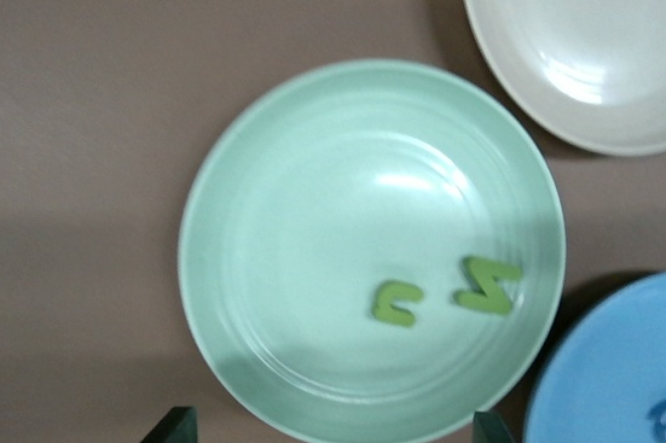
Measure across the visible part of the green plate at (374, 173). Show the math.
Actual size: about 19.1 cm
Edge pixels: (179, 255), (563, 255)
Apparent size = 563 - 179 = 384 px
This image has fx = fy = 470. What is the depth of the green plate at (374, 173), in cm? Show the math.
Distance from the camera = focal length * actual size / apparent size = 470 * 19.1 / 384 = 23.4 cm
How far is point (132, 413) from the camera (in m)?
0.245
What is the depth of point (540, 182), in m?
0.239
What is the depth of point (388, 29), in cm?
24.1
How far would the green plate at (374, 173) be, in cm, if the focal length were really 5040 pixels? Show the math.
Distance from the camera = focal length * actual size / apparent size = 5040 * 19.1 / 384 = 250.7 cm
